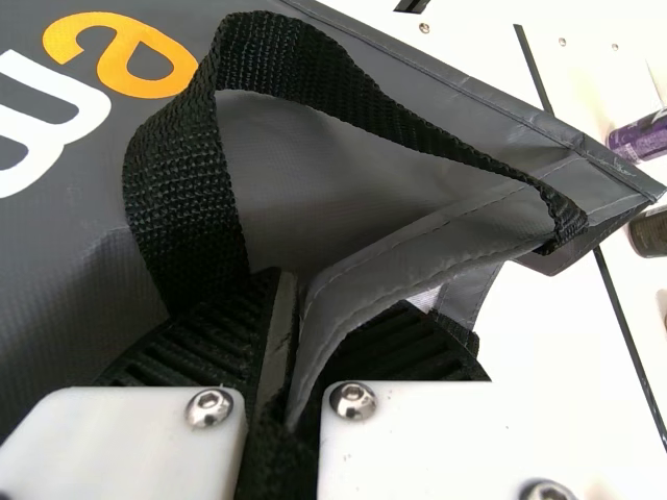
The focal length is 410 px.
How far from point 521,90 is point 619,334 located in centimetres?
32.0

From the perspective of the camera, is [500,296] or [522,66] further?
[522,66]

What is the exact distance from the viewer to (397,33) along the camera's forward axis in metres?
0.432

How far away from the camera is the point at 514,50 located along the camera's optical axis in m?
0.515

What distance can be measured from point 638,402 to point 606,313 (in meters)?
0.108

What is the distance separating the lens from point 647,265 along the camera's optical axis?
536 millimetres

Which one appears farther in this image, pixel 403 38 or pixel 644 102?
pixel 644 102

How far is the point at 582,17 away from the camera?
607 millimetres

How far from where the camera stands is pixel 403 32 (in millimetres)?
436

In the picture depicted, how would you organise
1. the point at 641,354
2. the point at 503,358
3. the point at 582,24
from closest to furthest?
the point at 503,358 → the point at 641,354 → the point at 582,24

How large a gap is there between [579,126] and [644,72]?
0.241 metres

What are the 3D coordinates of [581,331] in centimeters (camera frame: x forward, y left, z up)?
(45.0, -27.7, -9.9)

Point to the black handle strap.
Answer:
[188, 199]

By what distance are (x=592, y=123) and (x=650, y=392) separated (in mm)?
351

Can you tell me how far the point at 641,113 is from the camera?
617 mm

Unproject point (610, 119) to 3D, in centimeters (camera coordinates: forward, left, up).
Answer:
(57.5, -39.6, 17.8)

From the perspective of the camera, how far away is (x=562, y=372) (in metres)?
0.424

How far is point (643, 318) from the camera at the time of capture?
506 millimetres
